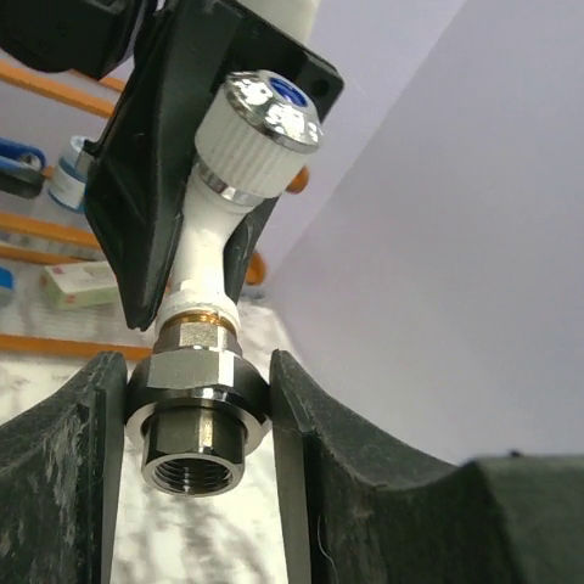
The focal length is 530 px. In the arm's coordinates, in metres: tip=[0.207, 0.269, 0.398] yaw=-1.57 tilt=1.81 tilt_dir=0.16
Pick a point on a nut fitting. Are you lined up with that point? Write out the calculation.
Nut fitting: pixel (197, 422)
Spot straight below the gripper: (198, 362)
Offset right in the picture ≈ 0.000 m
Offset up in the picture ≈ -0.024 m
Picture right, in the arm's axes = (cos(yaw), sin(yaw)) = (cos(-1.57), sin(-1.57)) = (0.001, -1.000)
Picture up, in the arm's axes = (-sin(yaw), cos(yaw)) = (1.000, 0.001)
Move = offset right × picture right + offset up × picture up = 0.000 × (0.001, -1.000) + (-0.024) × (1.000, 0.001) = (-0.024, 0.000) m
Target = tip + move = (0.207, 0.269) + (-0.024, 0.000) = (0.183, 0.269) m
Distance to move = √((-0.024)² + 0.000²) = 0.024 m
Lined up (within 0.02 m)? 0.024 ≥ 0.02, so no
